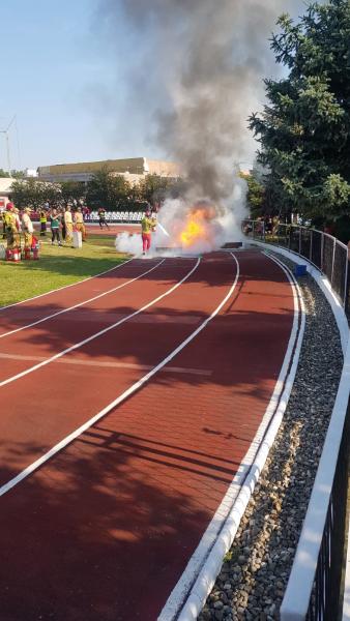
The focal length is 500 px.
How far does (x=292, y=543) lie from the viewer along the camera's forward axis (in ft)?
13.9

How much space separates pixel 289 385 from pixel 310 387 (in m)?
0.31

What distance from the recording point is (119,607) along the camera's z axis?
3.54 meters

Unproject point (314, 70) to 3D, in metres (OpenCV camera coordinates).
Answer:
(4.03, -6.94, 14.57)

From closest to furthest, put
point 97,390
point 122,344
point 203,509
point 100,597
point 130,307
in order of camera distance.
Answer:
point 100,597 < point 203,509 < point 97,390 < point 122,344 < point 130,307

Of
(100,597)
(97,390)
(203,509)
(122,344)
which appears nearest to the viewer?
(100,597)

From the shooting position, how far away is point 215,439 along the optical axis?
19.6ft

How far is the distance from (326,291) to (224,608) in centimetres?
1153

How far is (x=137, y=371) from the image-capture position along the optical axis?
332 inches

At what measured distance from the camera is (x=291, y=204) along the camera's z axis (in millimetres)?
15695

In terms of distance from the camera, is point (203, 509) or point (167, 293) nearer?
point (203, 509)

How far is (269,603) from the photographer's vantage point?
141 inches

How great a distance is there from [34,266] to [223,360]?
13628mm

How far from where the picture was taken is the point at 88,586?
3.73 m

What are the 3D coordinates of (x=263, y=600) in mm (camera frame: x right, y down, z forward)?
(637, 2089, 3619)

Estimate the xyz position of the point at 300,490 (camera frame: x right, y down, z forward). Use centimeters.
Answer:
(126, 180, 503)

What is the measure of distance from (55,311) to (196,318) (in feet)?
12.5

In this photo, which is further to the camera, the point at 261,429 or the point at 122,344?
the point at 122,344

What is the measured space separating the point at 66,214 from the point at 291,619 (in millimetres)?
27168

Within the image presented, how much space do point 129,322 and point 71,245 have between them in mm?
16776

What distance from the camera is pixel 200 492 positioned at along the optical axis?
4.96m

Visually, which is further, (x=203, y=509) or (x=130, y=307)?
(x=130, y=307)

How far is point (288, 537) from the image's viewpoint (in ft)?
14.2
